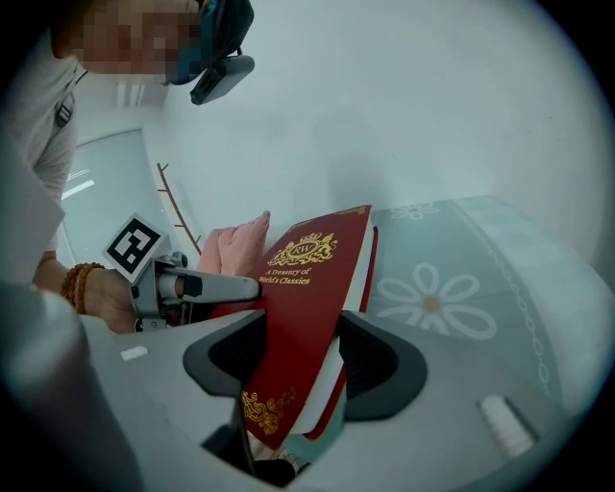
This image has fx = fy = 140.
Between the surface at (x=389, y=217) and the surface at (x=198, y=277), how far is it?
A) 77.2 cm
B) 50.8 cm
B) 50.8 cm
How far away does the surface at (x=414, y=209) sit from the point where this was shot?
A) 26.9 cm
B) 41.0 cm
B) 41.0 cm
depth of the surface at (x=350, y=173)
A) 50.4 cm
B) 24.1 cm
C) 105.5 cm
A) 50.4 cm
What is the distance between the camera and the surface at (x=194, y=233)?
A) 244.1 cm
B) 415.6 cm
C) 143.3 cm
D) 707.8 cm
C) 143.3 cm
